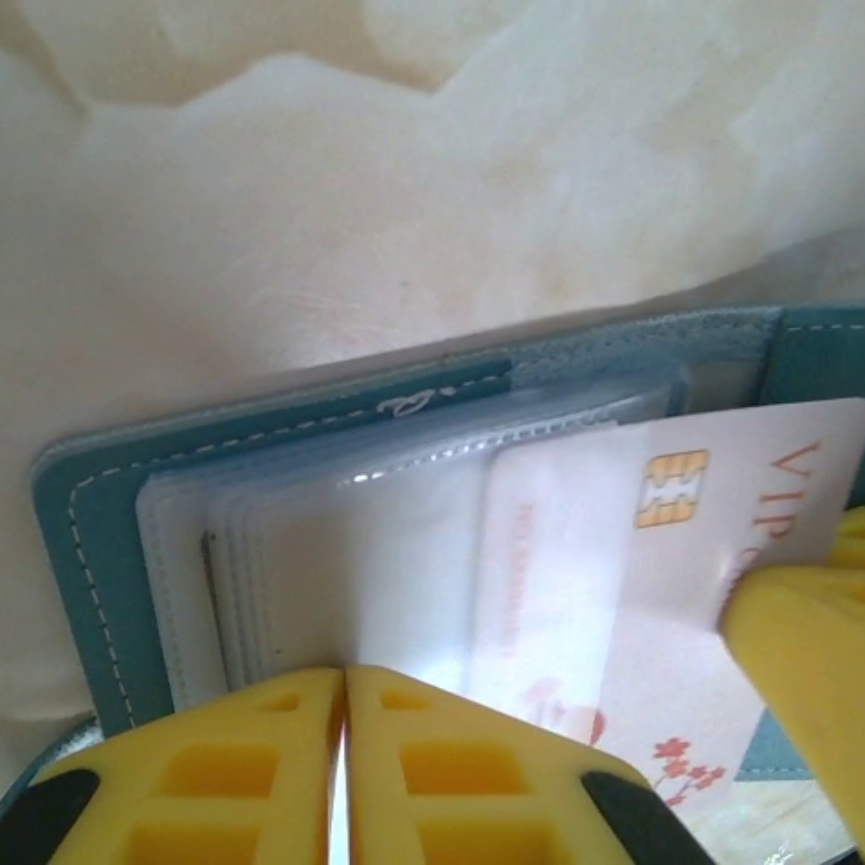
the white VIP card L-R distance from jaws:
3.9 centimeters to the right
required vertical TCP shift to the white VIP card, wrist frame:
1.7 centimeters up
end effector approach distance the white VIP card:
1.4 centimeters
